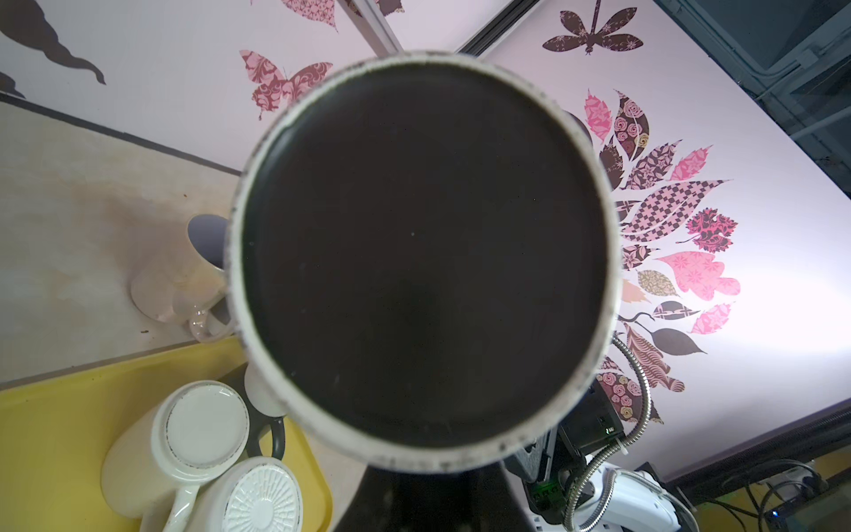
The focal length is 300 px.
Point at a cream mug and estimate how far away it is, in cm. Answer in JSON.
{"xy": [181, 446], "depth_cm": 24.9}
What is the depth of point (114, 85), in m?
0.445
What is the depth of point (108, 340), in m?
0.314
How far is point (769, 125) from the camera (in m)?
0.592
